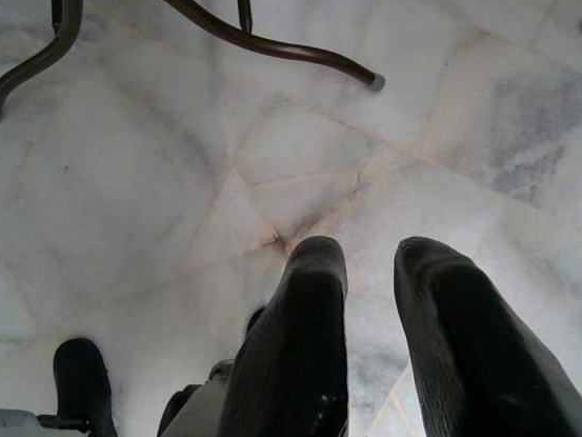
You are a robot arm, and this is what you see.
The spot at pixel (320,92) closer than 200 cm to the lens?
yes
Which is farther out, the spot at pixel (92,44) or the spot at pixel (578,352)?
the spot at pixel (92,44)
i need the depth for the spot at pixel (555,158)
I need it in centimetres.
68 cm
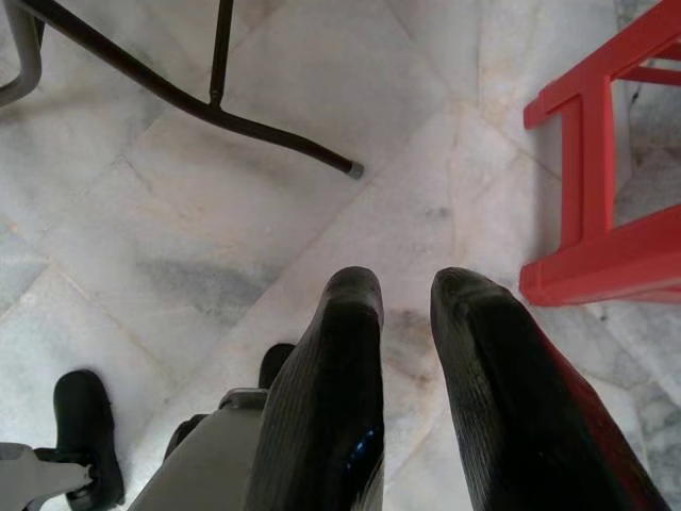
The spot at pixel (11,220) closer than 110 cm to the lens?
yes
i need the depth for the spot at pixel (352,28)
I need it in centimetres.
74 cm
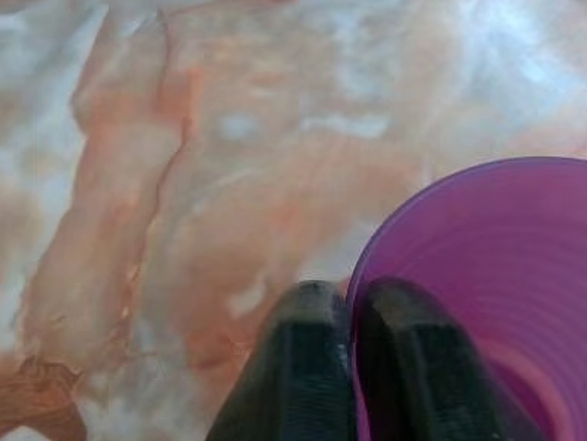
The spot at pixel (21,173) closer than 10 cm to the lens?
no
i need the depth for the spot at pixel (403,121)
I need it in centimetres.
22 cm
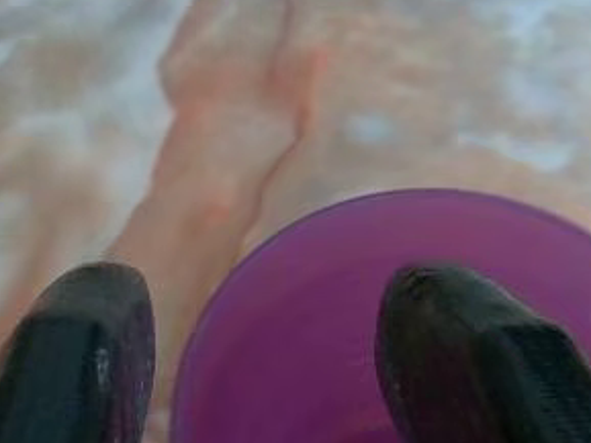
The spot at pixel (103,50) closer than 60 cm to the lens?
yes
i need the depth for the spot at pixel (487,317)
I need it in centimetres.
8 cm
